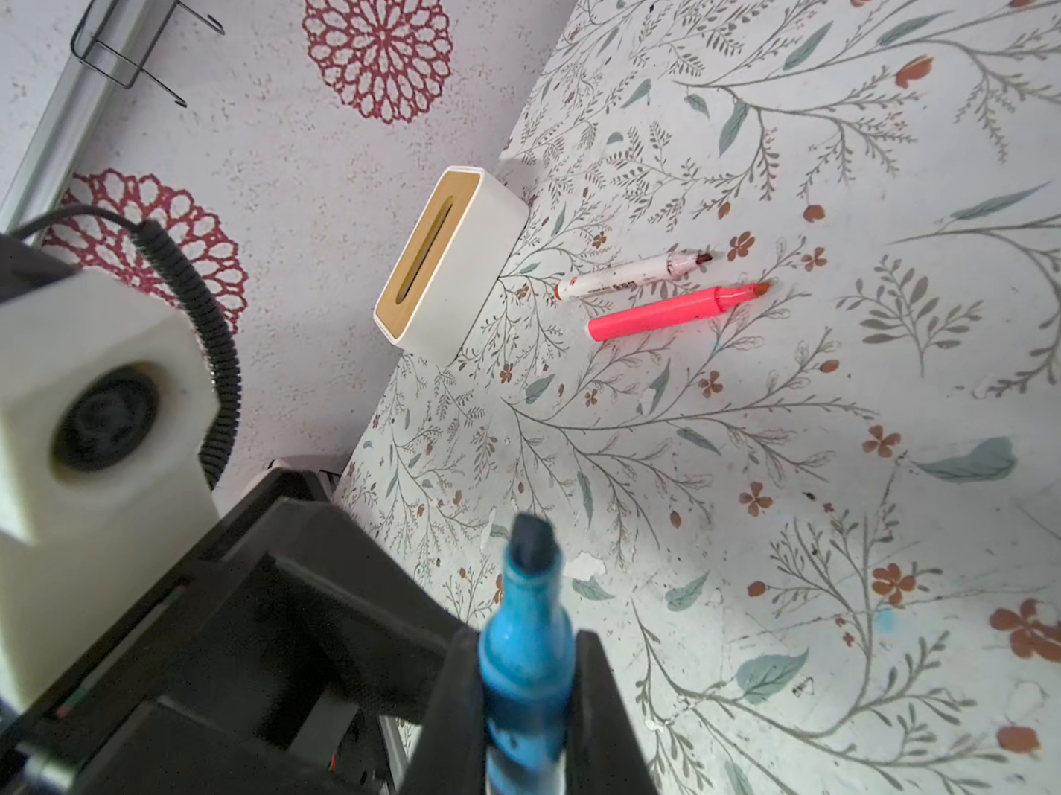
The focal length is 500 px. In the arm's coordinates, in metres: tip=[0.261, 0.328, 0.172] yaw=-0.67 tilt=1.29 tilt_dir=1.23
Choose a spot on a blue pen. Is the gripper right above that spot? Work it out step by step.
Blue pen: pixel (526, 644)
Spot straight below the gripper: (850, 718)
Gap right in the image ≈ 0.023 m (measured in the arm's xy plane; from this camera angle, the point appears left of the landing spot)
Gap up in the image ≈ -0.003 m
Image right, in the arm's axes = (cos(yaw), sin(yaw)) = (cos(-0.67), sin(-0.67)) = (0.784, -0.621)
Image up, in the arm's axes = (-sin(yaw), cos(yaw)) = (0.621, 0.784)
Move = gap right · image right + gap up · image up = 0.023 · (0.784, -0.621) + (-0.003) · (0.621, 0.784) = (0.016, -0.017) m
New position = tip + move = (0.261, 0.328) + (0.016, -0.017) = (0.277, 0.311) m
Distance to move = √(0.016² + (-0.017)²) = 0.023 m
Lined up (within 0.02 m)? 0.023 ≥ 0.02, so no
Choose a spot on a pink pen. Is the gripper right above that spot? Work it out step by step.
Pink pen: pixel (709, 303)
Spot straight below the gripper: (850, 718)
Gap right in the image ≈ 0.004 m
Gap up in the image ≈ 0.178 m
Image right, in the arm's axes = (cos(yaw), sin(yaw)) = (cos(-0.67), sin(-0.67)) = (0.784, -0.621)
Image up, in the arm's axes = (-sin(yaw), cos(yaw)) = (0.621, 0.784)
Move = gap right · image right + gap up · image up = 0.004 · (0.784, -0.621) + 0.178 · (0.621, 0.784) = (0.114, 0.137) m
New position = tip + move = (0.261, 0.328) + (0.114, 0.137) = (0.375, 0.465) m
Distance to move = √(0.114² + 0.137²) = 0.178 m
Lined up (within 0.02 m)? 0.178 ≥ 0.02, so no
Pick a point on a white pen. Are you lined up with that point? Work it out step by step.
White pen: pixel (669, 266)
Spot straight below the gripper: (850, 718)
Gap right in the image ≈ -0.010 m
Gap up in the image ≈ 0.218 m
Image right, in the arm's axes = (cos(yaw), sin(yaw)) = (cos(-0.67), sin(-0.67)) = (0.784, -0.621)
Image up, in the arm's axes = (-sin(yaw), cos(yaw)) = (0.621, 0.784)
Move = gap right · image right + gap up · image up = -0.010 · (0.784, -0.621) + 0.218 · (0.621, 0.784) = (0.128, 0.177) m
New position = tip + move = (0.261, 0.328) + (0.128, 0.177) = (0.389, 0.505) m
Distance to move = √(0.128² + 0.177²) = 0.218 m
Lined up (within 0.02 m)? 0.218 ≥ 0.02, so no
